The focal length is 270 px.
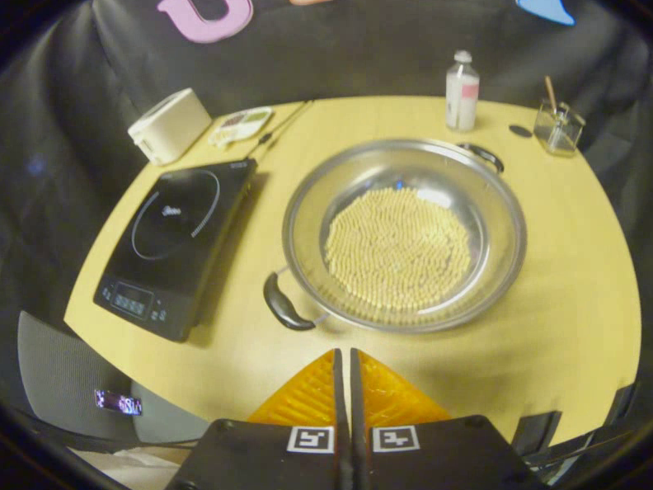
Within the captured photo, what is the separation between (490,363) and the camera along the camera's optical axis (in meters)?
0.221

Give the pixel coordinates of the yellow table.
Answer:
[570, 289]

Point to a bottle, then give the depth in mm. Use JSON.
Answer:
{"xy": [462, 93], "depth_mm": 359}

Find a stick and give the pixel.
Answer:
[551, 93]

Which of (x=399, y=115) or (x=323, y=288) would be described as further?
(x=399, y=115)

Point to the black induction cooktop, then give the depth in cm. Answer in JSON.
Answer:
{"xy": [175, 243], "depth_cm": 35.5}

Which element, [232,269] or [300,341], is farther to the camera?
[232,269]

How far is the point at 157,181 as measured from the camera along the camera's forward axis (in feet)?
1.567

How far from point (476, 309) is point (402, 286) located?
0.316 feet

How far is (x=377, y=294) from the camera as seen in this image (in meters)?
0.298

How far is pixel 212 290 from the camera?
1.168 feet

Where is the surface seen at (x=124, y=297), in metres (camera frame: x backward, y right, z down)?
(-0.318, -0.316, 0.091)

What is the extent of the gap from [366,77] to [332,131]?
0.213 m

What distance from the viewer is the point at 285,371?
270mm

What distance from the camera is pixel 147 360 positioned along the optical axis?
309 mm

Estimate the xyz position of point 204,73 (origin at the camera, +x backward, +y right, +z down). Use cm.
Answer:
(-54.9, -35.9, -55.4)

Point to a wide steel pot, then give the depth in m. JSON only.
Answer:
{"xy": [402, 234], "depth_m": 0.333}

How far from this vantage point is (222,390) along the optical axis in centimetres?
26.8

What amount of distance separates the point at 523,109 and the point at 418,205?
0.537 metres

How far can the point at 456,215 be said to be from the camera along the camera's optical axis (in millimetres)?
326

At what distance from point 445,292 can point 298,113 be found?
1.962 feet

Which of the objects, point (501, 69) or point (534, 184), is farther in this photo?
point (501, 69)

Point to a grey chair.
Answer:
(59, 379)
